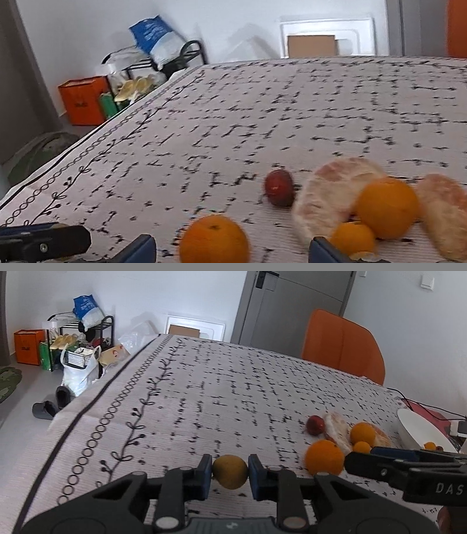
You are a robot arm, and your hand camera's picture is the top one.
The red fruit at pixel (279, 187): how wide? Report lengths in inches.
0.9 inches
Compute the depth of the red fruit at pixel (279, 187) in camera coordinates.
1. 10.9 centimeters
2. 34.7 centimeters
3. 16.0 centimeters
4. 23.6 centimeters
4. 23.6 centimeters
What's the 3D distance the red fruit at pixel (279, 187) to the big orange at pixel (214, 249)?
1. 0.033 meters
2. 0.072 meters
2. 0.072 meters
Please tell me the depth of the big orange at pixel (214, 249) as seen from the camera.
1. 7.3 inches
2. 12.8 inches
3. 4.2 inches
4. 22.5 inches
1. 7.3 inches
